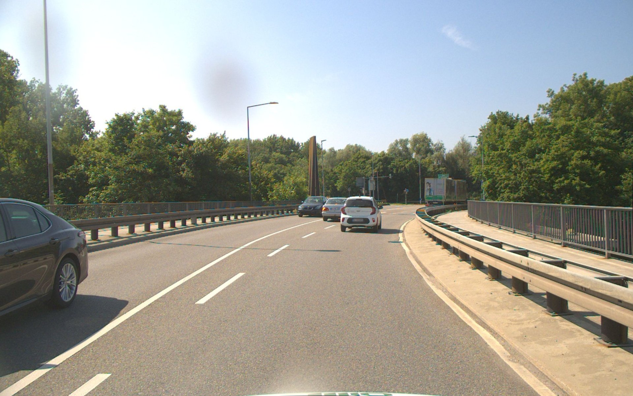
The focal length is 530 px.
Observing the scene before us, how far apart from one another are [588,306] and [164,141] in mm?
42709

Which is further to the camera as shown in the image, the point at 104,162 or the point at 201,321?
the point at 104,162

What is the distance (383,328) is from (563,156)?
52.9 metres

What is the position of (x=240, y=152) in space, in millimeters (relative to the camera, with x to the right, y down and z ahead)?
(-7219, -3548, 47051)

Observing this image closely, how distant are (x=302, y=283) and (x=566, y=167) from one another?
170ft

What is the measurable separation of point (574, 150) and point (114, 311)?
58591 millimetres

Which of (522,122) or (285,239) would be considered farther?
(522,122)

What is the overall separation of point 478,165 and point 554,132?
35.2ft

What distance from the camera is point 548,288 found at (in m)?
5.96

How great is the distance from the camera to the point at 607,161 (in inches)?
2260

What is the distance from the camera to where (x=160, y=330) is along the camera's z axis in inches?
246

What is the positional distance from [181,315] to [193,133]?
140ft

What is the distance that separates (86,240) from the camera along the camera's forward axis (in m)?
7.79

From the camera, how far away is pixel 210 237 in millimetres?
19785

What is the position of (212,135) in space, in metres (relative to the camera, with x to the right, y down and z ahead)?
(-9.57, -4.91, 46.64)

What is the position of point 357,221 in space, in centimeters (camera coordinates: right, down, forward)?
(149, 108, 2233)

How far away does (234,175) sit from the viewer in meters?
44.0

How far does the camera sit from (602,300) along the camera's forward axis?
4820 mm

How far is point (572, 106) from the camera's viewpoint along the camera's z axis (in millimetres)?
69602

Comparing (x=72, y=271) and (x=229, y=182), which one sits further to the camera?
(x=229, y=182)

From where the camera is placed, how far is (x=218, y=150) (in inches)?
1862

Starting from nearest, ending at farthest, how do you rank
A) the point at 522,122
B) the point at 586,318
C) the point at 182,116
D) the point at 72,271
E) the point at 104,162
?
the point at 586,318 < the point at 72,271 < the point at 104,162 < the point at 182,116 < the point at 522,122

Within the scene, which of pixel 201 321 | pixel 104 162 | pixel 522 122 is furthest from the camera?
pixel 522 122
